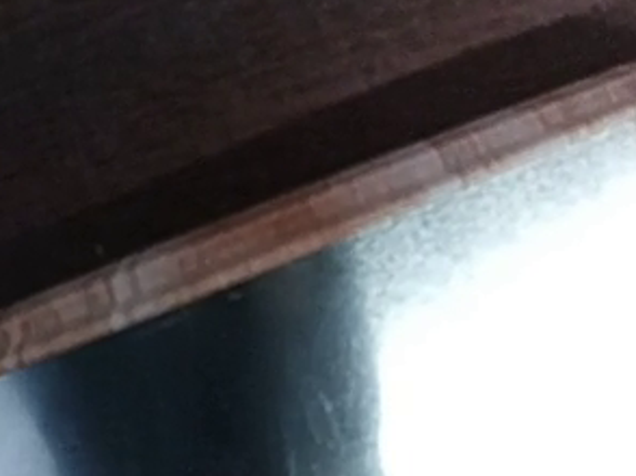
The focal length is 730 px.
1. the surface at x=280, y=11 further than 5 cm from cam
yes
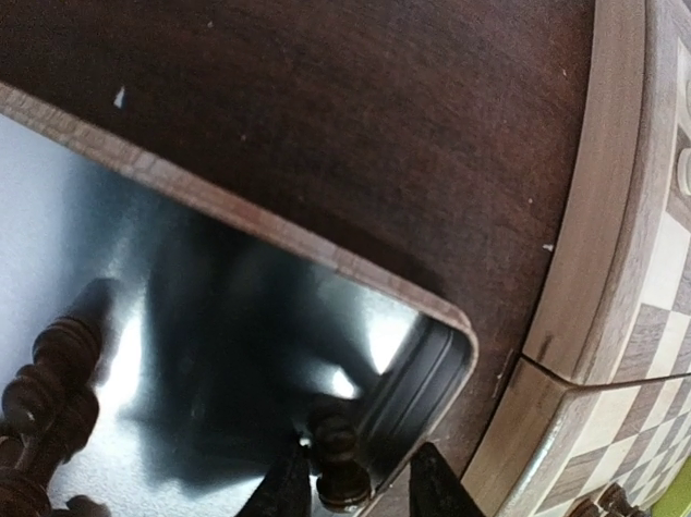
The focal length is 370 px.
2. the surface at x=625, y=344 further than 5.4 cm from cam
yes
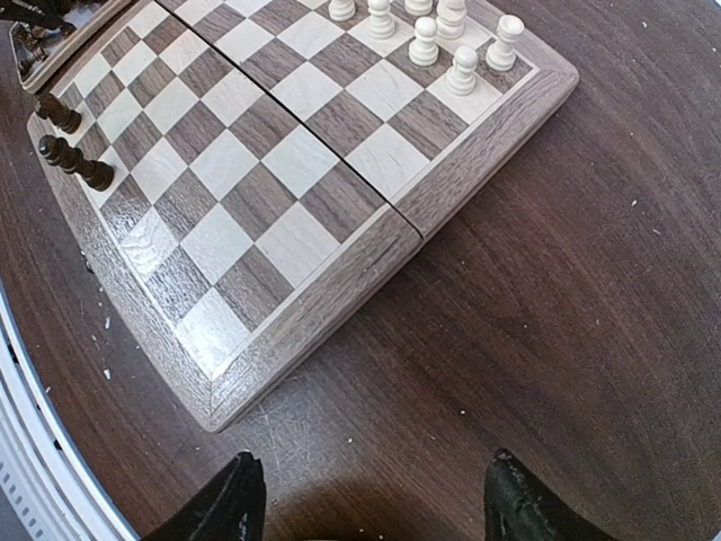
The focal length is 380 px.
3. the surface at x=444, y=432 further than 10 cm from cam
yes
